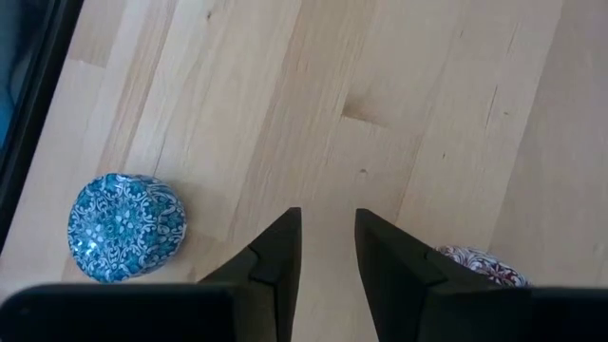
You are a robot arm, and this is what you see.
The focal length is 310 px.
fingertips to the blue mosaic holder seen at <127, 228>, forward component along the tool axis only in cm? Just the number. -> 4.7
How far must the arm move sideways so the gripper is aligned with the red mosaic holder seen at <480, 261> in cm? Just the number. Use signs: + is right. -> 5.9
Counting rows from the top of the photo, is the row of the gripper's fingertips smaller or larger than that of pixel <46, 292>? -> smaller
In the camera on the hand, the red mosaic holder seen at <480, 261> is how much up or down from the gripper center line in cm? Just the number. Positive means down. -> 2.1
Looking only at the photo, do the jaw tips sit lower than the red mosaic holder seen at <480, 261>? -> no
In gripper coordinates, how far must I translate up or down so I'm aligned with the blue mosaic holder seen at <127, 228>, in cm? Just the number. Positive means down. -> 3.1
